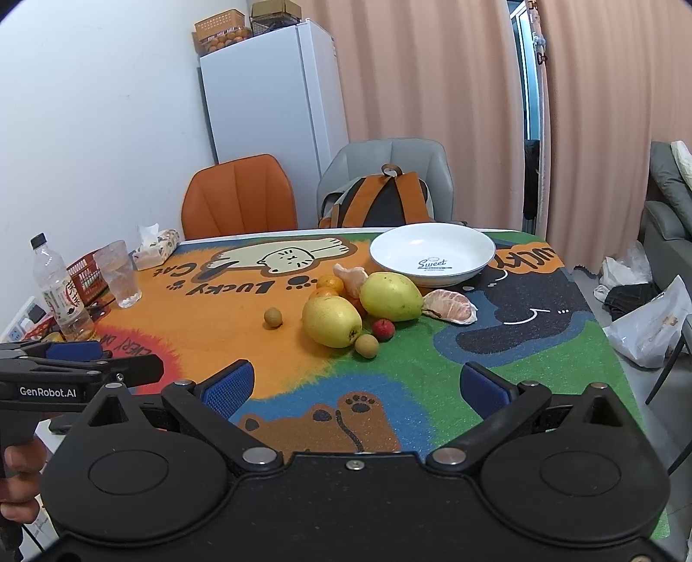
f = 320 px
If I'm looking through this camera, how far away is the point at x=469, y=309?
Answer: 0.395 m
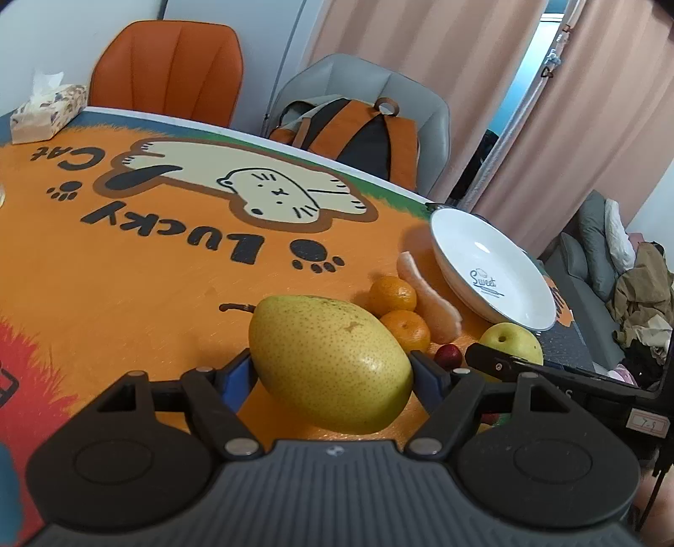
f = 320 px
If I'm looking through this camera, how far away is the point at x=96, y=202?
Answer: 0.242 m
